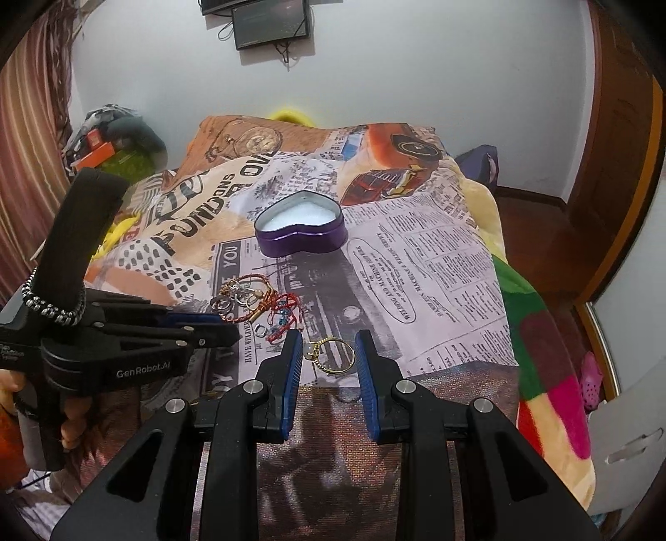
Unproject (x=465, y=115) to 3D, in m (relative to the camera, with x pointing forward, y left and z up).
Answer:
(1.098, -0.801, 0.910)

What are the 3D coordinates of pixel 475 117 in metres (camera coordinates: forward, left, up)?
(1.086, -0.869, 0.913)

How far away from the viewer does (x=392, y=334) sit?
0.175 metres

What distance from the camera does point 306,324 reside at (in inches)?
7.66

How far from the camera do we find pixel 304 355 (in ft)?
0.566

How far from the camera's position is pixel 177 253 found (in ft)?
0.885

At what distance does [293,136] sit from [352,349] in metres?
0.664

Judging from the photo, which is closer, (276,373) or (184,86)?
(276,373)

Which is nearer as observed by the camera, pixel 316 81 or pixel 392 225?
pixel 392 225

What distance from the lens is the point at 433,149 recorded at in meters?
0.579

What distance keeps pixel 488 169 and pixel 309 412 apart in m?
1.424

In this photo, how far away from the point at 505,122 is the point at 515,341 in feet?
5.310

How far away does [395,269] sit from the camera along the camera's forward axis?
0.234m

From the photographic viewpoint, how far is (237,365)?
6.60 inches

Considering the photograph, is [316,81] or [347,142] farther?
[316,81]

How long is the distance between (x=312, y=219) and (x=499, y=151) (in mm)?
1611

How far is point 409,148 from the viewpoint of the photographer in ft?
1.924
